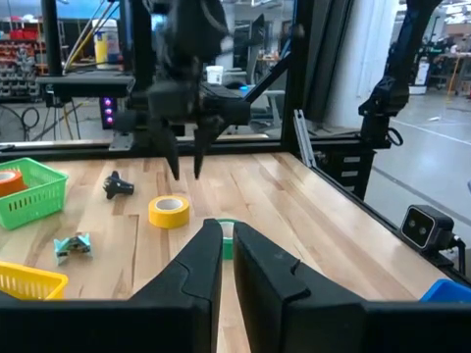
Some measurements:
Could the gripper sweep through the whole left half of the photo and hit the part of the blue basket at 446,292?

no

Suppose the image were accidentally flipped top-to-bottom. On which side of centre would the blue basket at 446,292 then be, left or right?

right

